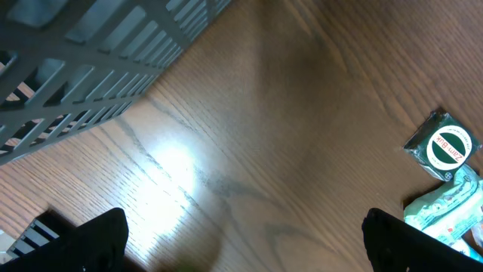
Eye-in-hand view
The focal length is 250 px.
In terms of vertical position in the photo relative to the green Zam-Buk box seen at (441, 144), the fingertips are further down.
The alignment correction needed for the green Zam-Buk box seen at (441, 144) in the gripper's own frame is 9.6 inches right and 2.7 inches down.
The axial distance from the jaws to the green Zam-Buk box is 7.6 inches.
